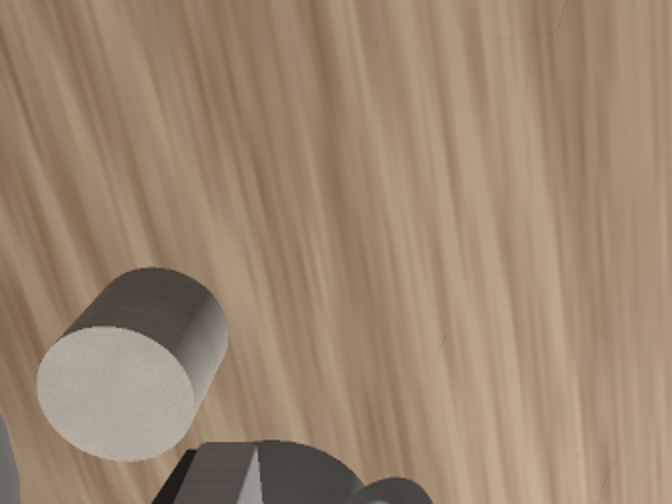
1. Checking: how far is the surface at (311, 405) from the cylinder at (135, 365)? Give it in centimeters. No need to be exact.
Approximately 7 cm.
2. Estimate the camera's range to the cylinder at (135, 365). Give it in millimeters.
It's 228 mm away.
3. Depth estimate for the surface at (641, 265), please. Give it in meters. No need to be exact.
0.25 m from the camera.
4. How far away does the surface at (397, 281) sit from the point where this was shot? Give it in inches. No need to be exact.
10 in from the camera.
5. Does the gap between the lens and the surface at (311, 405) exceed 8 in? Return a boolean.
True
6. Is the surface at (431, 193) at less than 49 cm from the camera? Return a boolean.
True
